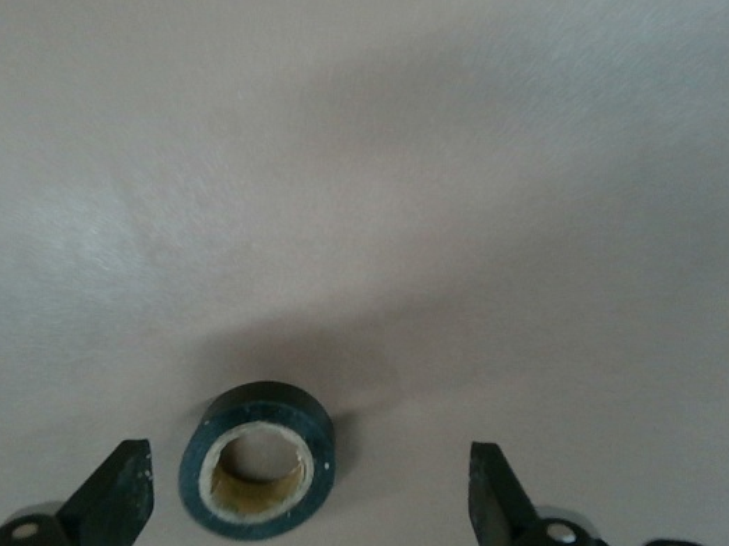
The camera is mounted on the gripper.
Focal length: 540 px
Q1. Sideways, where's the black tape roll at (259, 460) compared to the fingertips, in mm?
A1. 20 mm left or so.

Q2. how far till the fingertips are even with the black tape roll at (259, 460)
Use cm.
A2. That'd be 3.1 cm.

